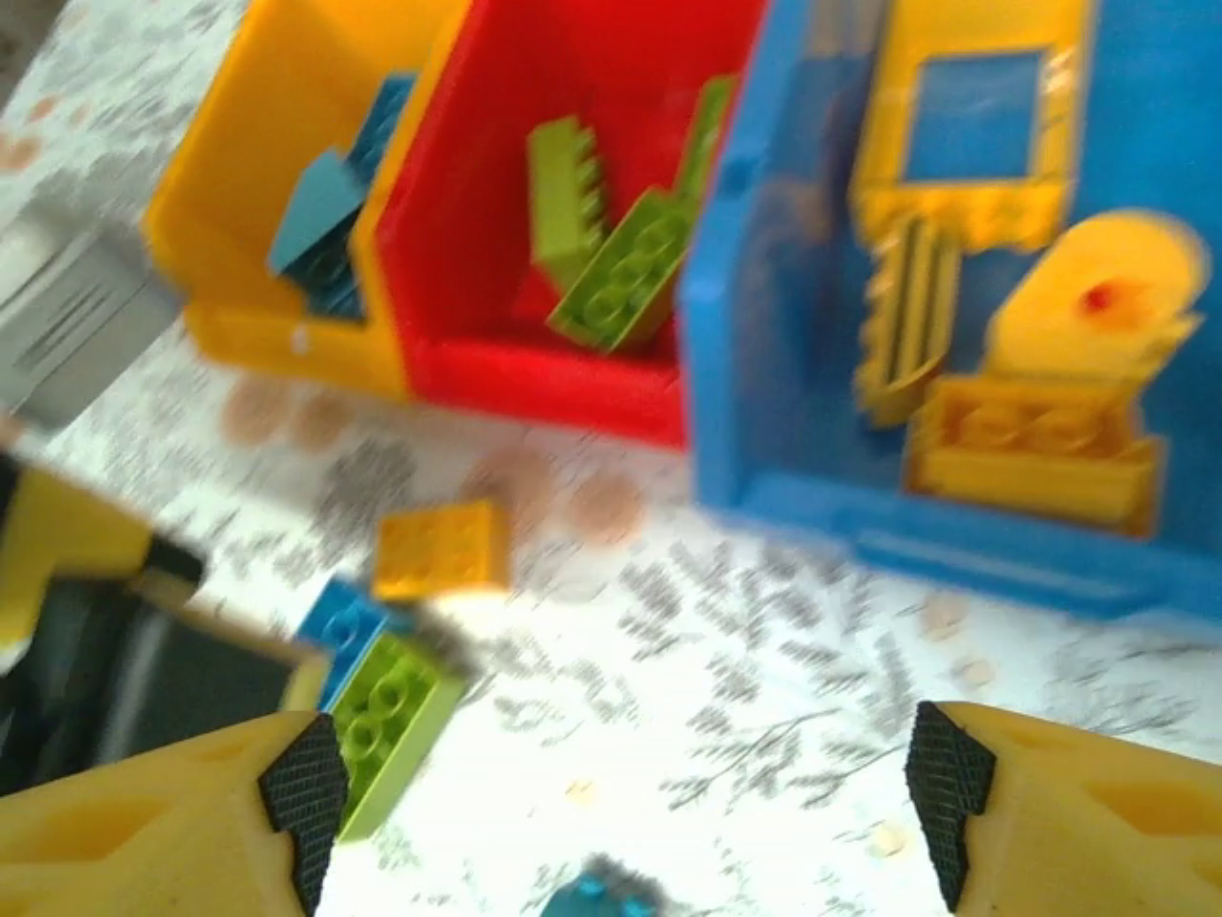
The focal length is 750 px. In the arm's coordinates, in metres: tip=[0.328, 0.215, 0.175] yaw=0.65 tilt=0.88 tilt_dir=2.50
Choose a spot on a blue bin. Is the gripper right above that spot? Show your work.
Blue bin: at (898, 516)
Where the gripper would land: (785, 754)
Error right in the image ≈ 0.041 m
Error up in the image ≈ 0.056 m
Image right, in the arm's axes = (cos(yaw), sin(yaw)) = (cos(0.65), sin(0.65)) = (0.796, 0.605)
Image up, in the arm's axes = (-sin(yaw), cos(yaw)) = (-0.605, 0.796)
Move = error right × image right + error up × image up = 0.041 × (0.796, 0.605) + 0.056 × (-0.605, 0.796) = (-0.001, 0.069) m
New position = tip + move = (0.328, 0.215) + (-0.001, 0.069) = (0.327, 0.284) m
Length of the move = √((-0.001)² + 0.069²) = 0.069 m
Lined up (within 0.02 m)? 0.069 ≥ 0.02, so no
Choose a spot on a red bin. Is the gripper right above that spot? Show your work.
Red bin: at (516, 363)
Where the gripper would land: (785, 754)
Error right in the image ≈ -0.073 m
Error up in the image ≈ 0.127 m
Image right, in the arm's axes = (cos(yaw), sin(yaw)) = (cos(0.65), sin(0.65)) = (0.796, 0.605)
Image up, in the arm's axes = (-sin(yaw), cos(yaw)) = (-0.605, 0.796)
Move = error right × image right + error up × image up = -0.073 × (0.796, 0.605) + 0.127 × (-0.605, 0.796) = (-0.135, 0.057) m
New position = tip + move = (0.328, 0.215) + (-0.135, 0.057) = (0.193, 0.272) m
Length of the move = √((-0.135)² + 0.057²) = 0.147 m
Lined up (within 0.02 m)? 0.147 ≥ 0.02, so no
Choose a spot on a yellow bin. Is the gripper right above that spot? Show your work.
Yellow bin: at (268, 325)
Where the gripper would land: (785, 754)
Error right in the image ≈ -0.187 m
Error up in the image ≈ 0.167 m
Image right, in the arm's axes = (cos(yaw), sin(yaw)) = (cos(0.65), sin(0.65)) = (0.796, 0.605)
Image up, in the arm's axes = (-sin(yaw), cos(yaw)) = (-0.605, 0.796)
Move = error right × image right + error up × image up = -0.187 × (0.796, 0.605) + 0.167 × (-0.605, 0.796) = (-0.250, 0.020) m
New position = tip + move = (0.328, 0.215) + (-0.250, 0.020) = (0.078, 0.235) m
Length of the move = √((-0.250)² + 0.020²) = 0.251 m
Lined up (within 0.02 m)? 0.251 ≥ 0.02, so no
